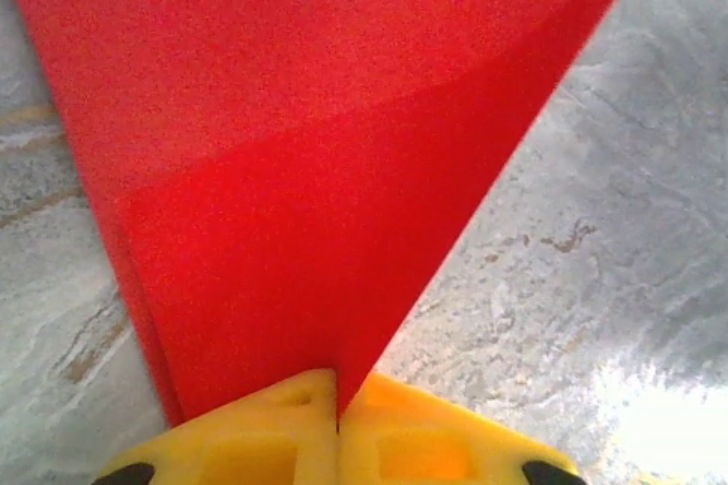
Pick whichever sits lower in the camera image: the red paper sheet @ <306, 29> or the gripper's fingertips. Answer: In the camera image, the gripper's fingertips appear lower than the red paper sheet @ <306, 29>.
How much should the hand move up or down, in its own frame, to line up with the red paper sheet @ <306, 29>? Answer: Shift 0.054 m up.
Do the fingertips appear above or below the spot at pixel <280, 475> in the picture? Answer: The fingertips appear above the spot at pixel <280, 475> in the picture.
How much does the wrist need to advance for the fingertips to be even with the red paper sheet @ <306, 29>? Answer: About 0.022 m along the axis.
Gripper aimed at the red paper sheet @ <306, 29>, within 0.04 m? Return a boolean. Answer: false
